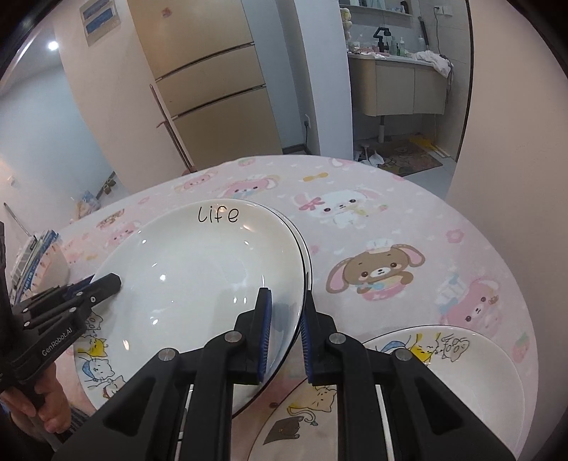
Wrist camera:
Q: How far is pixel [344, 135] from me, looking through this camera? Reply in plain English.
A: Somewhere near 126.1 centimeters.
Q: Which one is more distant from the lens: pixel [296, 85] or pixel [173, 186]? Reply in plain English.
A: The more distant is pixel [296, 85].
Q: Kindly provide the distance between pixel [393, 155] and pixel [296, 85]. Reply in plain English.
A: My estimate is 93.1 centimeters.
